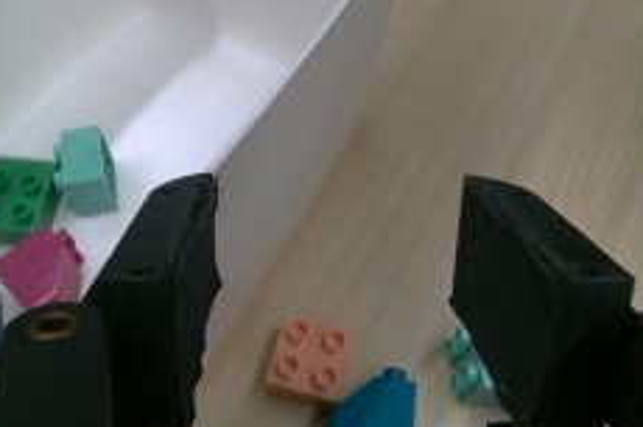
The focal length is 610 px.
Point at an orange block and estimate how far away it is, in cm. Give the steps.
Location: (311, 361)
Edges: (301, 397), (321, 325)
Size in pixels = √((321 - 301)² + (397 - 325)²) = 75 px
True size ≈ 3.1 cm
Distance = focal length × true size / size in pixels = 610 × 3.1 / 75 = 25.2 cm
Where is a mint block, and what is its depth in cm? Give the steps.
Location: (85, 171)
Edges: (78, 130), (90, 216)
Size in pixels = √((90 - 78)² + (216 - 130)²) = 87 px
True size ≈ 4.2 cm
Distance = focal length × true size / size in pixels = 610 × 4.2 / 87 = 29.4 cm
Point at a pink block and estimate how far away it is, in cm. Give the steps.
Location: (40, 266)
Edges: (14, 296), (76, 249)
Size in pixels = √((76 - 14)² + (296 - 249)²) = 78 px
True size ≈ 3.3 cm
Distance = focal length × true size / size in pixels = 610 × 3.3 / 78 = 25.8 cm
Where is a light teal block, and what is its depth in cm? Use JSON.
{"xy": [462, 364], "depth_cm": 25.9}
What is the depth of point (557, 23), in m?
0.40
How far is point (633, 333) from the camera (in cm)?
7.0
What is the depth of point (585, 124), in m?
0.36
